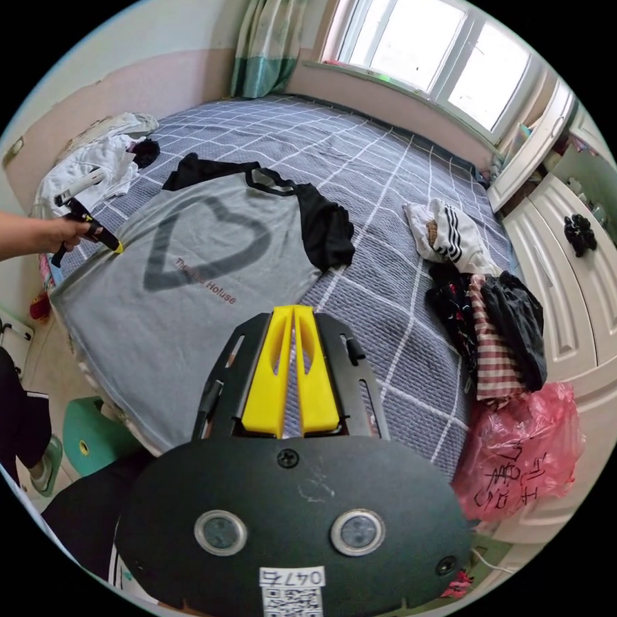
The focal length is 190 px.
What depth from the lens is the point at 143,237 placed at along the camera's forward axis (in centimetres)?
36.6

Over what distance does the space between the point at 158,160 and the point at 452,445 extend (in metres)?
1.327

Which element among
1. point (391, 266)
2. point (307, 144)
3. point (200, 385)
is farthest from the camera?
point (307, 144)

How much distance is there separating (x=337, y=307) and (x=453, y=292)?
0.317m

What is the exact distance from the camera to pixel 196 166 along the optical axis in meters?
0.473

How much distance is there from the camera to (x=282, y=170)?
1.905 ft

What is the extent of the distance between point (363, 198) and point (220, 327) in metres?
0.594

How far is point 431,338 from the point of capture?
15.99 inches

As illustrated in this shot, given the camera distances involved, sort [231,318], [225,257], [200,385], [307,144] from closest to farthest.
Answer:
1. [200,385]
2. [231,318]
3. [225,257]
4. [307,144]

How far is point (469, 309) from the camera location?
0.390 metres

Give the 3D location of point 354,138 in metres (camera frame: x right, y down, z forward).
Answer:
(0.280, -0.996, 0.856)

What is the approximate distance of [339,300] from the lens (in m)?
0.412

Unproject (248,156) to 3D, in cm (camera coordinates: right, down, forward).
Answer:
(-22.4, -58.1, 58.0)

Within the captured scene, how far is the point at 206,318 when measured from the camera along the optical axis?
1.109ft

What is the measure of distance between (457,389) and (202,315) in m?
0.598

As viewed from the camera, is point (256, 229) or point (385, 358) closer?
point (385, 358)

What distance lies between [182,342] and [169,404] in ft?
0.387

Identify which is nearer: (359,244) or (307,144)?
(359,244)

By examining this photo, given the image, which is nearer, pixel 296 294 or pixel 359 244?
pixel 296 294

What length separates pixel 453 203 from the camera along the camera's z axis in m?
0.754

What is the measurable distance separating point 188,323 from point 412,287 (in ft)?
1.748

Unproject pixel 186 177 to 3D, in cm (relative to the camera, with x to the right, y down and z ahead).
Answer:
(-38.4, -41.7, 45.4)

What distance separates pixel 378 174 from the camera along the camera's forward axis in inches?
27.32
